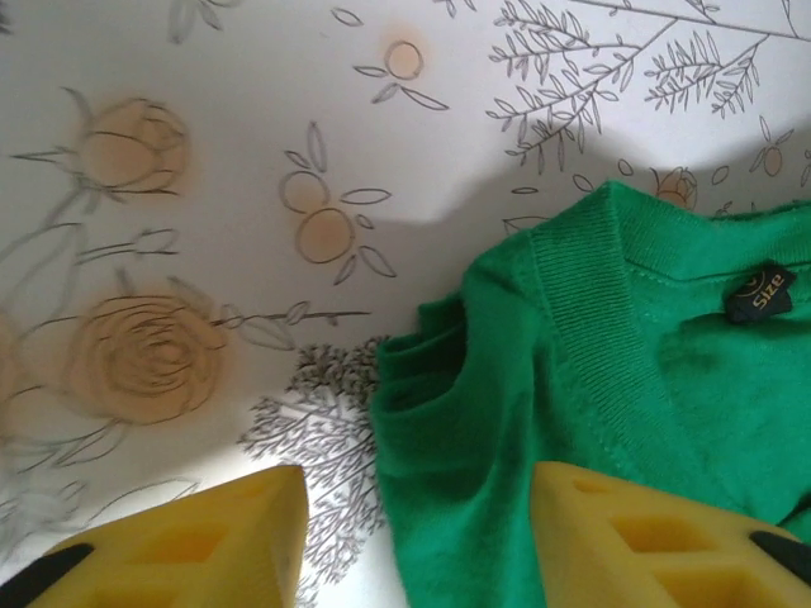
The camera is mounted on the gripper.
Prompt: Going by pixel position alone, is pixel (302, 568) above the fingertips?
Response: No.

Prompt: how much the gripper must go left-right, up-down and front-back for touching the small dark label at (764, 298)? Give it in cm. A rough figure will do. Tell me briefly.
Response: It's 9 centimetres right, 2 centimetres up and 5 centimetres forward.

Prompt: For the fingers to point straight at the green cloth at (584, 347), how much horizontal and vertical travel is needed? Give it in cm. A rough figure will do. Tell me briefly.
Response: 3 centimetres right and 2 centimetres up.

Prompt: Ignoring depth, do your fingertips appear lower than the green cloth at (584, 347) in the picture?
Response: Yes.

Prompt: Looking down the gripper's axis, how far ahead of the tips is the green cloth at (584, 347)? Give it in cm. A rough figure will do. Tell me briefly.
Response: About 2 centimetres, forward only.

